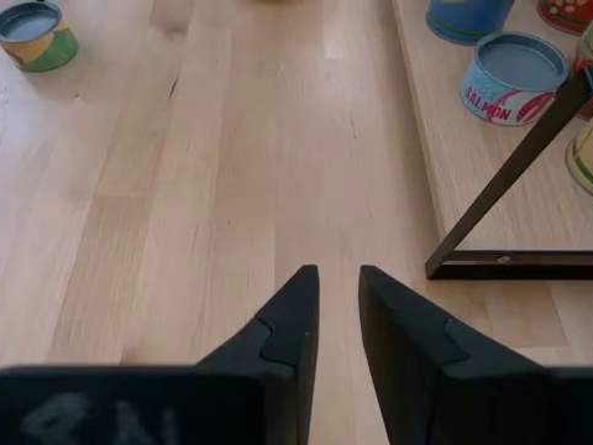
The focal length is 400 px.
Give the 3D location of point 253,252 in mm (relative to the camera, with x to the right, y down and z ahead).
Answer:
(-30, 21, 282)

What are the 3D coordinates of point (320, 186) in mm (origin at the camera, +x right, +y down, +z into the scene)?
(19, -29, 314)

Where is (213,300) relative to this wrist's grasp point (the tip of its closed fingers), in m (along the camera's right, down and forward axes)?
(-0.068, 0.033, 0.155)

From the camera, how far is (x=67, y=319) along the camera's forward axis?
257 millimetres

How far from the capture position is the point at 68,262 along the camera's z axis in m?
0.279

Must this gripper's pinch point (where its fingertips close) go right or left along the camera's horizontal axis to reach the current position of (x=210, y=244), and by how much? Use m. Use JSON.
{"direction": "left", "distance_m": 0.074}

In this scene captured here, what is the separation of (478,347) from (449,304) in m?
0.214

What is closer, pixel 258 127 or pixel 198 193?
pixel 198 193

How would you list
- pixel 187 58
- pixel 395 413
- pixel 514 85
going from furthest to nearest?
pixel 187 58
pixel 514 85
pixel 395 413

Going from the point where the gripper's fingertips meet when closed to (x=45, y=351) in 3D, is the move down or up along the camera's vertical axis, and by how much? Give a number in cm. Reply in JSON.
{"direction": "down", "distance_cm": 6.1}

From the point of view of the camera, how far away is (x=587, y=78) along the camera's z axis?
111 mm

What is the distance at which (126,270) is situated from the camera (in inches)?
10.86

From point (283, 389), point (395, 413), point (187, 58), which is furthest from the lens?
point (187, 58)

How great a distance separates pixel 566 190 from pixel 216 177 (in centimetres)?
25.2

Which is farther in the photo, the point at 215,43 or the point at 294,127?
the point at 215,43

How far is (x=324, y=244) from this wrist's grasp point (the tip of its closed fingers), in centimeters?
17.8

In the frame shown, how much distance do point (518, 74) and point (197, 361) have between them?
0.295 meters

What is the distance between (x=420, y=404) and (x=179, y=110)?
1.130 feet

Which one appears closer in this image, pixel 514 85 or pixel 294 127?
pixel 514 85

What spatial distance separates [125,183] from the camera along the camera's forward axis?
31.7 cm

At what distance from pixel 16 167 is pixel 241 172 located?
0.183 metres

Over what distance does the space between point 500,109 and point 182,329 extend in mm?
267

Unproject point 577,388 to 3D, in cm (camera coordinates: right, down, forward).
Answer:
(2.5, 1.5, 3.4)

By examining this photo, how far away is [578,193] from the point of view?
261 mm

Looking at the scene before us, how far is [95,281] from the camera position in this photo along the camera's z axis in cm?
27.1

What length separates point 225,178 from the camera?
1.045ft

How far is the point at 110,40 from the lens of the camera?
0.419 metres
